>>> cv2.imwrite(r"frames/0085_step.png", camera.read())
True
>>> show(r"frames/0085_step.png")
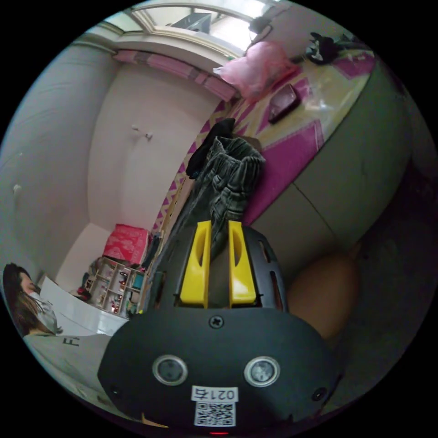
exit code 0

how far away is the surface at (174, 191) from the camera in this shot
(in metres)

2.44

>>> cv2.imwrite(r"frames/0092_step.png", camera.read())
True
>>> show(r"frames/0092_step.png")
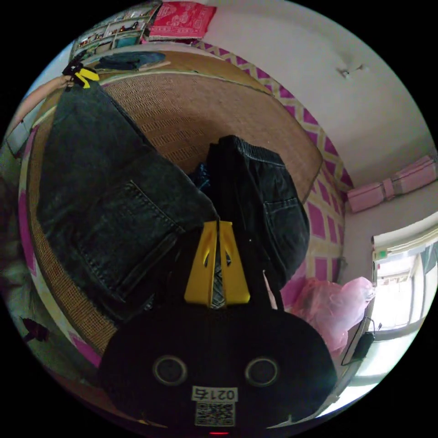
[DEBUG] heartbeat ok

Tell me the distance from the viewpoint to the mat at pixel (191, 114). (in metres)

0.32

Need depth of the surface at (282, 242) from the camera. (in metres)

0.23

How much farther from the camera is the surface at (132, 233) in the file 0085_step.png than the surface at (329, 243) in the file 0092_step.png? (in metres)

2.35

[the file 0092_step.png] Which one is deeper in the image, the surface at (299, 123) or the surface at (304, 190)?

surface at (299, 123)

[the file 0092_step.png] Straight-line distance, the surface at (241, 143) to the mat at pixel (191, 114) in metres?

0.25

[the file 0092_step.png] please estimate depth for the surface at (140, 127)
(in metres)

0.24

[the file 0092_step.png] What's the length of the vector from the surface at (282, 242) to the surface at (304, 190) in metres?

0.48

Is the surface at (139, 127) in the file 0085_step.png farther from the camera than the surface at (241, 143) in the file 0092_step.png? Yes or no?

yes

